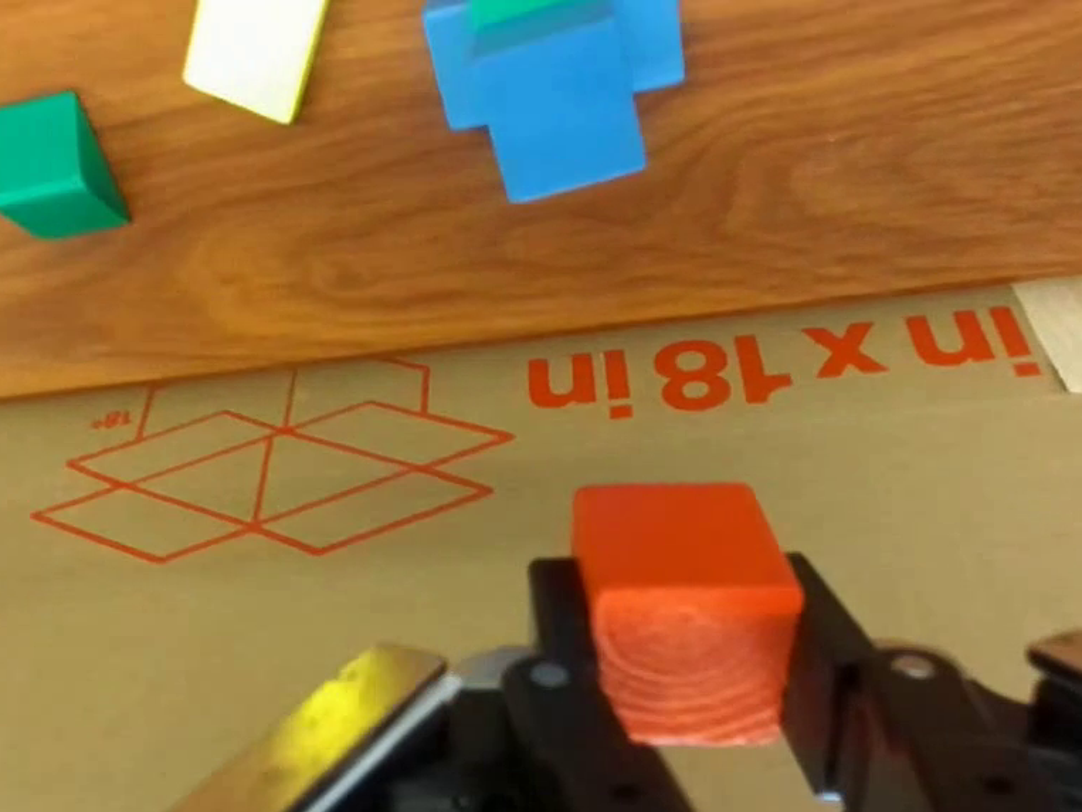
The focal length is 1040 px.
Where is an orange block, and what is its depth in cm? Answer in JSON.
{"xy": [692, 586], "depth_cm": 14.9}
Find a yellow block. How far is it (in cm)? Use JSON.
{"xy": [251, 75], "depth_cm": 27.6}
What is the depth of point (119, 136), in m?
0.30
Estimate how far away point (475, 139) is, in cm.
29.8
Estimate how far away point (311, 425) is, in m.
0.35
